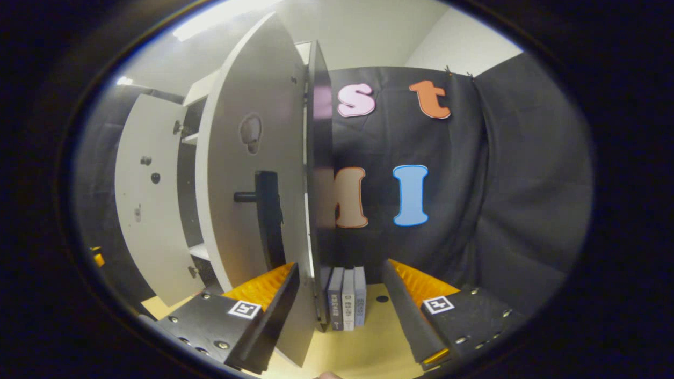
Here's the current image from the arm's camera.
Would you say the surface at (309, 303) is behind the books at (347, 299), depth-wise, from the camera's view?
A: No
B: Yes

A: No

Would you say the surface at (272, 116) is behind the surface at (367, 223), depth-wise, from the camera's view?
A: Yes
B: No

B: No

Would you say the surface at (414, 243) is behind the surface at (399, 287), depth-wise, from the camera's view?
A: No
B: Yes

B: Yes

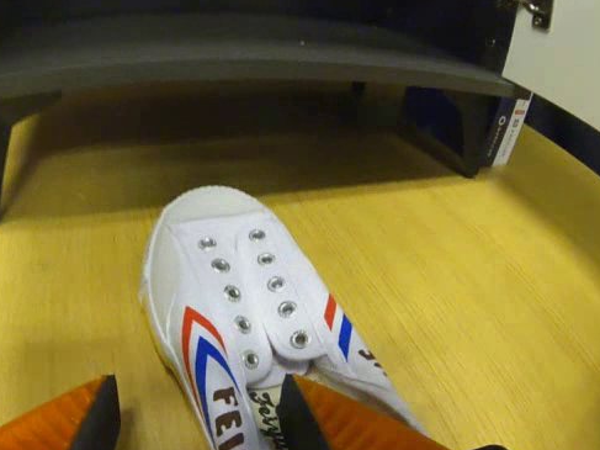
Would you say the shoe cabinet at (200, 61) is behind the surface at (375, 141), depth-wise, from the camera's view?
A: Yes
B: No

B: No

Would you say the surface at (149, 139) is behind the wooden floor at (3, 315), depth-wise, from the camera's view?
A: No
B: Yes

B: Yes

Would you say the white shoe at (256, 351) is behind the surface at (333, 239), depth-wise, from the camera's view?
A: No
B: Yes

A: No

